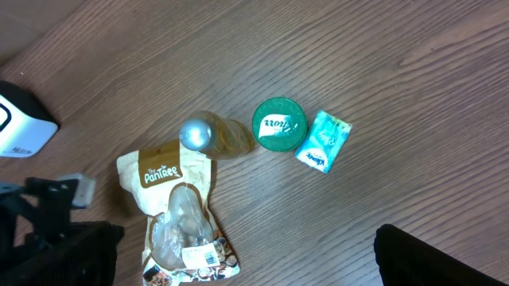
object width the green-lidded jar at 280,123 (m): 0.063
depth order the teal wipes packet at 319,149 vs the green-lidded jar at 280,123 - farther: teal wipes packet
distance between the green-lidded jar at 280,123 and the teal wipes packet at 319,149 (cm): 8.5
